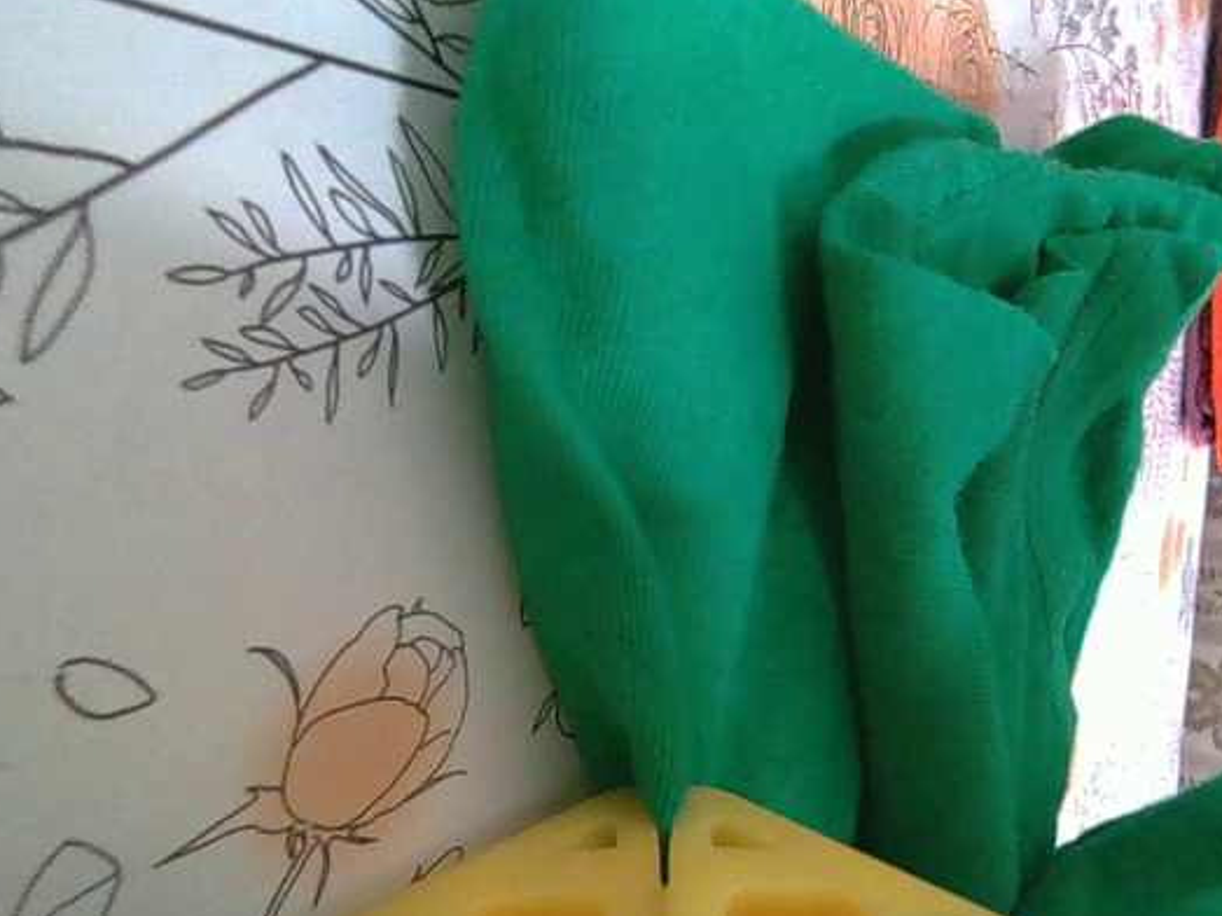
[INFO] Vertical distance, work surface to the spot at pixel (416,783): 0.0 cm.
